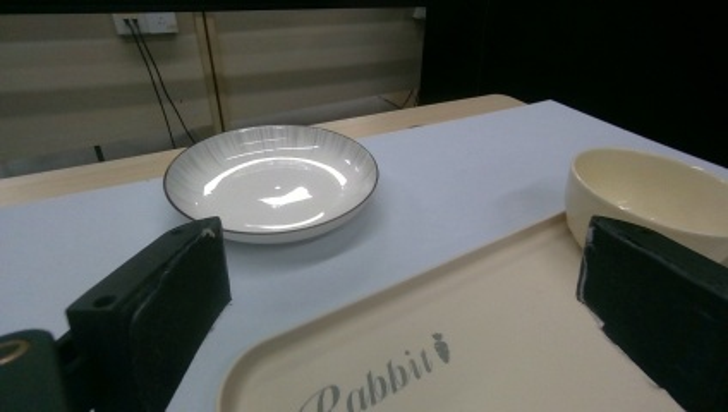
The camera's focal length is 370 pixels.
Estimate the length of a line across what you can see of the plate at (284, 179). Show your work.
Physical size ~ 17.4 cm
Edge pixels: (163, 184), (376, 184)
Size in pixels = 376 - 163 = 213 px
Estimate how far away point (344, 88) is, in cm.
163.4
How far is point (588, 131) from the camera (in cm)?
50.9
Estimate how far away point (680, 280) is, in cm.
6.4
